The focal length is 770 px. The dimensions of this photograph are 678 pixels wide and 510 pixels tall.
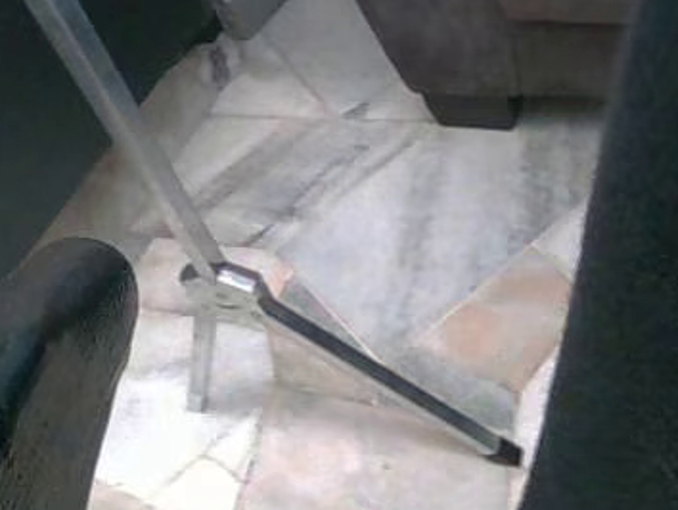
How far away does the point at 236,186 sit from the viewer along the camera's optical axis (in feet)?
3.801

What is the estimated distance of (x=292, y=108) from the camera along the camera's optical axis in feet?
4.050

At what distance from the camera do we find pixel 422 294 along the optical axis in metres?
0.933

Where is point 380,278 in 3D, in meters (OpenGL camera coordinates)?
(0.052, -0.031, -0.966)

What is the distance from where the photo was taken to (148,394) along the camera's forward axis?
38.10 inches

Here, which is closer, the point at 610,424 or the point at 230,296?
the point at 610,424

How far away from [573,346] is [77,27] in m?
0.455

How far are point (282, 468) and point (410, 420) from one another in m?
0.151

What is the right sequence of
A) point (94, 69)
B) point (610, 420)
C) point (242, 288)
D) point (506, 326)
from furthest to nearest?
point (506, 326) > point (242, 288) > point (94, 69) > point (610, 420)

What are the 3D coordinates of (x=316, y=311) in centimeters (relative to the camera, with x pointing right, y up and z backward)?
(-2.6, -7.1, -96.8)

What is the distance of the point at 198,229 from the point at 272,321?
0.104 m

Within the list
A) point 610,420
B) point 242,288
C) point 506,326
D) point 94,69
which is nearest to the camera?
point 610,420

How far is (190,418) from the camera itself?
0.925 m

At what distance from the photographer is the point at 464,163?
1.043 metres

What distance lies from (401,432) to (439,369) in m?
0.085

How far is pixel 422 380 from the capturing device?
2.838 feet

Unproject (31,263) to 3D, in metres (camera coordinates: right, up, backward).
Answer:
(-0.038, -0.001, -0.096)

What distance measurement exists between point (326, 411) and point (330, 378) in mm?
42

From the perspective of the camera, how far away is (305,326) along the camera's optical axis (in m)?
0.667

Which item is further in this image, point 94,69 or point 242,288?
point 242,288

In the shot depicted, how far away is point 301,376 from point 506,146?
41.2cm

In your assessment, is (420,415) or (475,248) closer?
(420,415)

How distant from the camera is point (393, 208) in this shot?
1032mm
